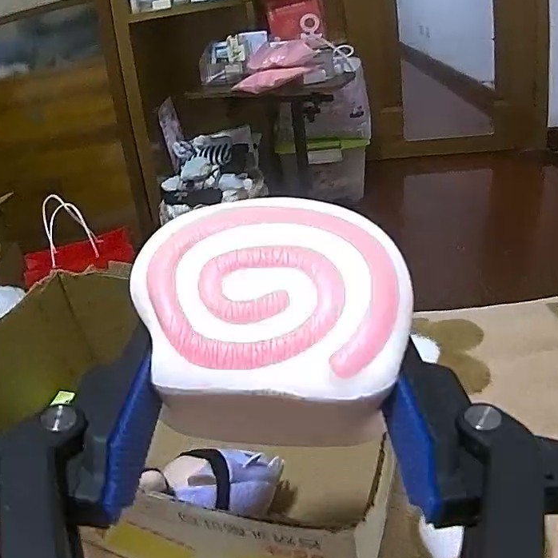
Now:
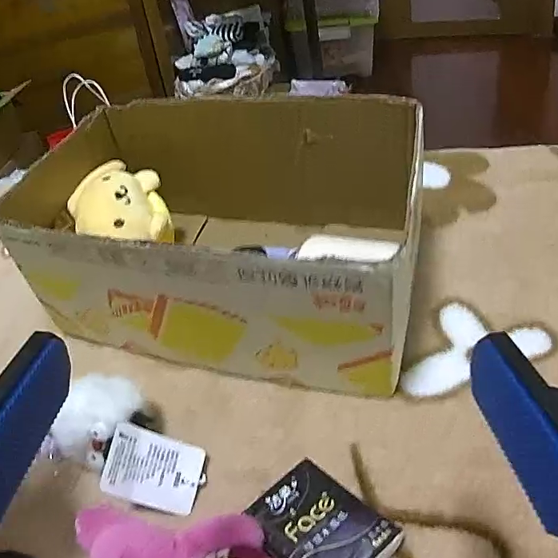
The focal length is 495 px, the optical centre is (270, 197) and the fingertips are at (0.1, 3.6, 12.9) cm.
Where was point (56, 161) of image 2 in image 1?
[3, 332]
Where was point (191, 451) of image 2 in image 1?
out of view
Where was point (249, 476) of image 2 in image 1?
out of view
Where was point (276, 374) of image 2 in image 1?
out of view
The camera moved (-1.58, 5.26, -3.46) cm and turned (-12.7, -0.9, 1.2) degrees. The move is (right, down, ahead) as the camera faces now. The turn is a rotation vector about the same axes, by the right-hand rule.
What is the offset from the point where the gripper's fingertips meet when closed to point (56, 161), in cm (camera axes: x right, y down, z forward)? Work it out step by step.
Match in image 1: (3, 332)
Lens distortion: too large to triangulate
Estimated depth ≈ 32.8 cm
Right of the camera ≈ -15.3 cm
Down from the camera ≈ -2.6 cm
Offset = (right, down, depth) − fingertips = (-15.3, -2.6, 32.8) − (0.1, 3.6, 12.9) = (-15.4, -6.2, 19.9) cm
Between the fingers? no
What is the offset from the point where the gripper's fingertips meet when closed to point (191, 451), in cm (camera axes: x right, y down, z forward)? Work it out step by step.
Match in image 1: out of view, so can't triangulate
Estimated depth ≈ 23.6 cm
Right of the camera ≈ -4.2 cm
Down from the camera ≈ 13.5 cm
Offset = (right, down, depth) − fingertips = (-4.2, 13.5, 23.6) − (0.1, 3.6, 12.9) = (-4.3, 9.9, 10.7) cm
Between the fingers? no
